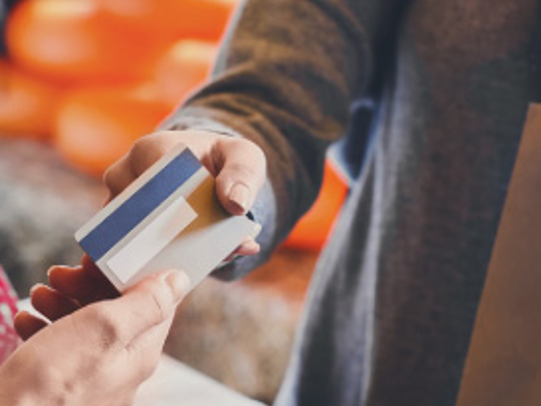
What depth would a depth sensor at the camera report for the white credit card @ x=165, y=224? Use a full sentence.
The depth of the white credit card @ x=165, y=224 is 0.764 m.
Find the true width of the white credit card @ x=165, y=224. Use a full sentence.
A gripper closing on the white credit card @ x=165, y=224 needs an opening of about 0.083 m.
